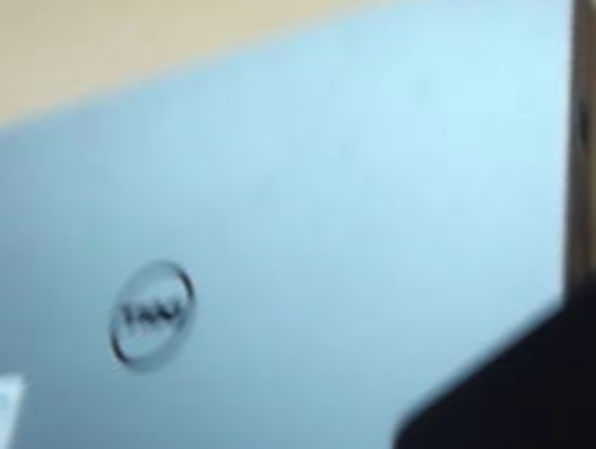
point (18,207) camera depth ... 0.446 m.
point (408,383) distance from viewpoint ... 0.280 m.
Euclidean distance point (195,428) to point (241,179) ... 0.094 m.
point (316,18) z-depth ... 0.413 m.
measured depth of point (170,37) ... 0.471 m.
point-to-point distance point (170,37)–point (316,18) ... 0.089 m.
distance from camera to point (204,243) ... 0.361 m.
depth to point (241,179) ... 0.364 m.
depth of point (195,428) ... 0.324 m.
